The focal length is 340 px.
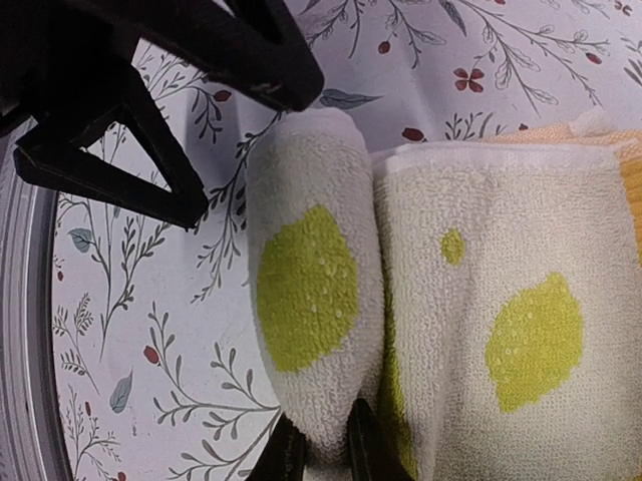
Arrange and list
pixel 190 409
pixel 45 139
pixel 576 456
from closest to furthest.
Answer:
pixel 576 456 → pixel 45 139 → pixel 190 409

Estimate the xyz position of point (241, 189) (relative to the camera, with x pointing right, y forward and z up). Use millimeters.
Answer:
(-35, 142, 21)

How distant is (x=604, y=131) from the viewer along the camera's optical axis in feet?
0.314

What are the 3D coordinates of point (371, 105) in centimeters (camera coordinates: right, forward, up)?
(2.0, 13.2, 5.4)

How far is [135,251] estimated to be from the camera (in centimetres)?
15.6

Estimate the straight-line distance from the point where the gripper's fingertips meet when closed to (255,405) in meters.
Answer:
0.038

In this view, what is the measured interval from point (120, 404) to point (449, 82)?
21.5cm

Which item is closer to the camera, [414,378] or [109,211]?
[414,378]

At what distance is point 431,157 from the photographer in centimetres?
9.9

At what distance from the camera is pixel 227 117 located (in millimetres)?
156

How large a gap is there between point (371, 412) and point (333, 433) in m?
0.013

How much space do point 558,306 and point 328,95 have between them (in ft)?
0.394

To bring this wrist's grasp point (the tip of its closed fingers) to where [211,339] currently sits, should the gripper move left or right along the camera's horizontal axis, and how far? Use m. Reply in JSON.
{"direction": "left", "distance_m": 0.047}

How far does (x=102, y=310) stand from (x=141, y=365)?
0.140 ft

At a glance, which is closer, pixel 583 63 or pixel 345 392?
pixel 345 392

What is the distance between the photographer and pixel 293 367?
0.078 meters

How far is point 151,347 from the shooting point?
0.140m

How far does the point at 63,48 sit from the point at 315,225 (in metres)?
0.102

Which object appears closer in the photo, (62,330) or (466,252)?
(466,252)

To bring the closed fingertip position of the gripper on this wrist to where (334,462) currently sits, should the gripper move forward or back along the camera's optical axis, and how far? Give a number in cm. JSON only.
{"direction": "back", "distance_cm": 2.0}

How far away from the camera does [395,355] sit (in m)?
0.088

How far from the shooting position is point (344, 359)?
3.03 inches

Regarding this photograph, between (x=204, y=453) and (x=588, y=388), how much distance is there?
0.145 meters

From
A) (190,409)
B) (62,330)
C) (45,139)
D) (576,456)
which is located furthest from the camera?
(62,330)

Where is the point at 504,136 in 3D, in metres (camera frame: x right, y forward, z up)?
(0.068, 0.111, 0.038)

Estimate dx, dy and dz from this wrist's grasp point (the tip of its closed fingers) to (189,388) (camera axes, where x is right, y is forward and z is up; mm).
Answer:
(-58, 35, -12)

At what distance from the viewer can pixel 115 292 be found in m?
0.155
